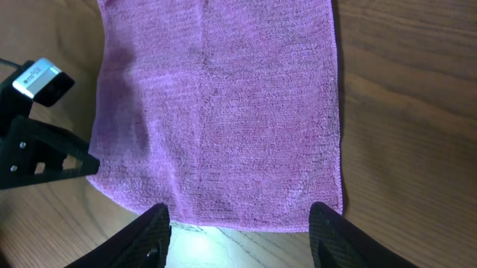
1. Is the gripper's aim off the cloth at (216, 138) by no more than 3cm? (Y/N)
N
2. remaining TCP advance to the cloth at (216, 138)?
Estimated 162mm.
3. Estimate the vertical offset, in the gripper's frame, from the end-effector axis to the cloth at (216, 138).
Shift 42mm down.
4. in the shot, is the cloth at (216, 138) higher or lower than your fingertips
The cloth at (216, 138) is higher in the shot.
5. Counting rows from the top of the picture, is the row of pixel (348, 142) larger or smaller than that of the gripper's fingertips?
The row number is smaller for pixel (348, 142).
